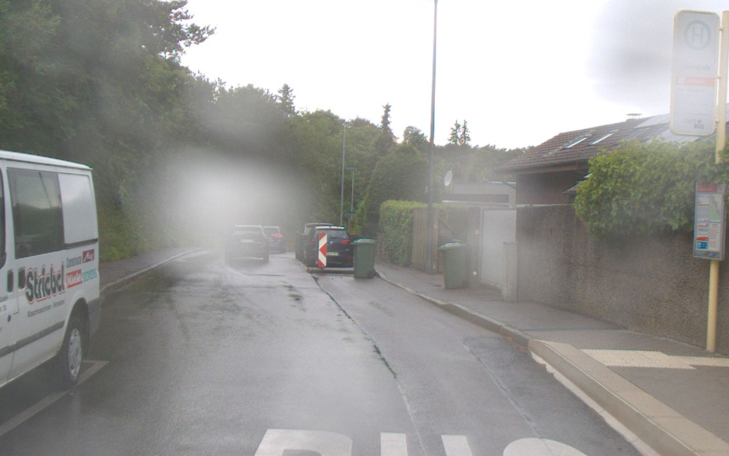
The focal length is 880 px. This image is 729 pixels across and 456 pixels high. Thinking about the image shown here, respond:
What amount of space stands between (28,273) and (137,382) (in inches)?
88.9

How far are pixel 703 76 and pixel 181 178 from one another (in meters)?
49.4

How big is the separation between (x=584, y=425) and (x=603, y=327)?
576 centimetres

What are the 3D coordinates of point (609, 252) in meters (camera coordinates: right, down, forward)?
(3.70, 0.35, 13.51)

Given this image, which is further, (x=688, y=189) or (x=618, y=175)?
(x=618, y=175)

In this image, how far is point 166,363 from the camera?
9.47m

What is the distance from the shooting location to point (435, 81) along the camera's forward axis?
2633 centimetres

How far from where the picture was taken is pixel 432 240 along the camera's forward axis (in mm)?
26509

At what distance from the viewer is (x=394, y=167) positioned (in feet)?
125

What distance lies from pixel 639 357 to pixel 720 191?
7.01 ft

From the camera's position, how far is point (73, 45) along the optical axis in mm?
22934

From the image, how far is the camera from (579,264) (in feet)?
48.7

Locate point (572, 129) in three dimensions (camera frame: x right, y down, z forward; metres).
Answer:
(10.11, -4.57, 43.25)

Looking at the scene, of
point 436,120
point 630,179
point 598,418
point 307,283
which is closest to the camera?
point 598,418

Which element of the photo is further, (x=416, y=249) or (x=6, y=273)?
(x=416, y=249)

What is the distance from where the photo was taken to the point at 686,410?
671 centimetres

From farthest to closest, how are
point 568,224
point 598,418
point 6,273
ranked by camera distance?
point 568,224, point 598,418, point 6,273

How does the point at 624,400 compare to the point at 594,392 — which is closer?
the point at 624,400

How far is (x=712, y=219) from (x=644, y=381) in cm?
304

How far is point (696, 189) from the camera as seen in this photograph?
10.4 metres

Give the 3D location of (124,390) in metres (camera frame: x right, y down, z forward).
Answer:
(-2.18, 1.40, 7.97)

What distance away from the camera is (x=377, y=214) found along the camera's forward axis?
38643mm

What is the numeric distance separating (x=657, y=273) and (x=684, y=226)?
3.73 ft
